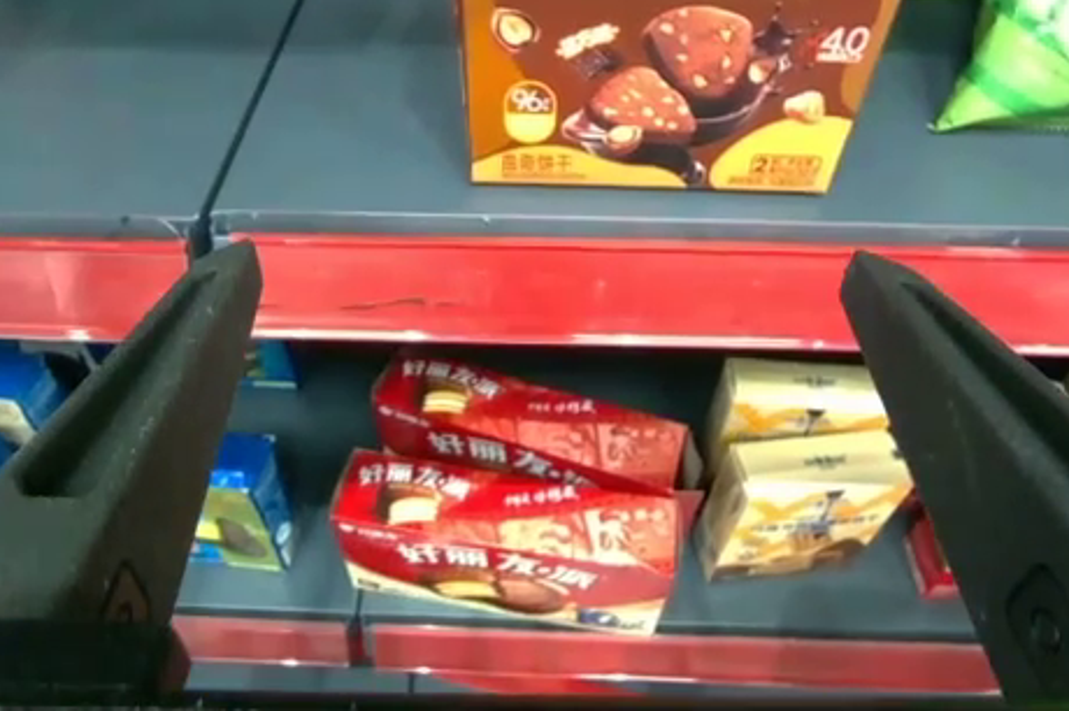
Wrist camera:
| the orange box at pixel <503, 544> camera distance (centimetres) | 54 |
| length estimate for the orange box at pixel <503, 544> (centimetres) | 25 |
